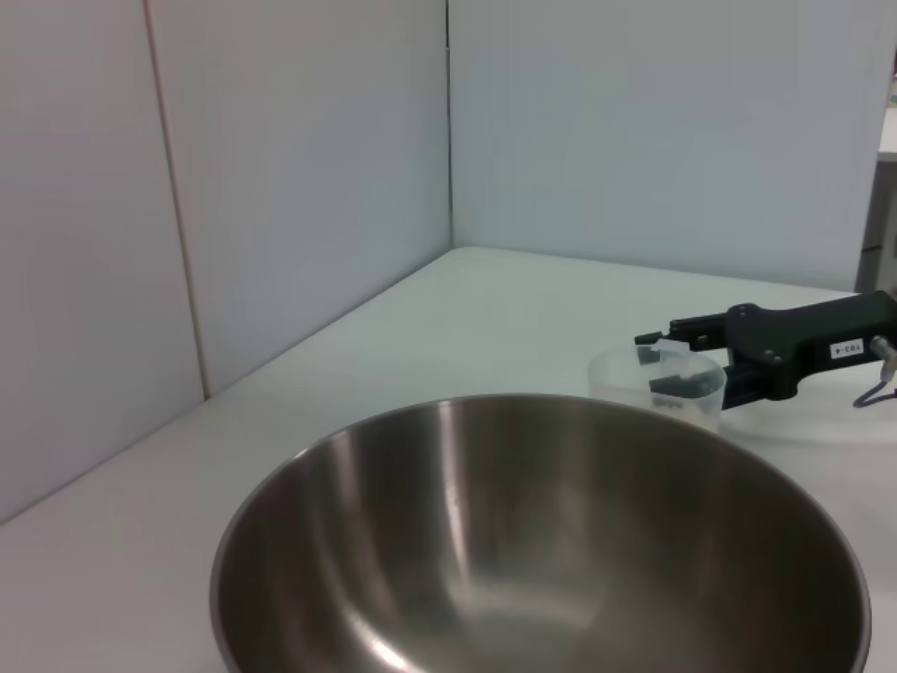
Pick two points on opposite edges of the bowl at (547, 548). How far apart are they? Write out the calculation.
Actual span ≈ 22.2 cm
Edge pixels: (226, 533), (841, 533)
Span in pixels = 841 - 226 = 615 px
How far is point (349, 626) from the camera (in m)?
0.363
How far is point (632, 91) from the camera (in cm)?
77.1
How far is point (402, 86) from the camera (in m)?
0.763
